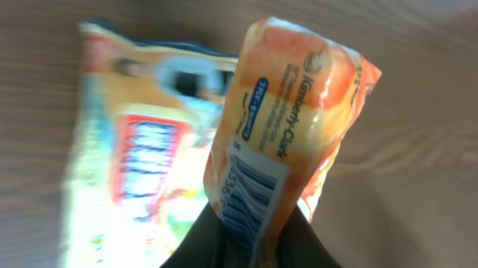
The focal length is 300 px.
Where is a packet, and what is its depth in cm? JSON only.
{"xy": [303, 82], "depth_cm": 6.5}
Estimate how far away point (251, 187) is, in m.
0.072
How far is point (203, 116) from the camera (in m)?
0.206
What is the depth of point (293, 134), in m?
0.067
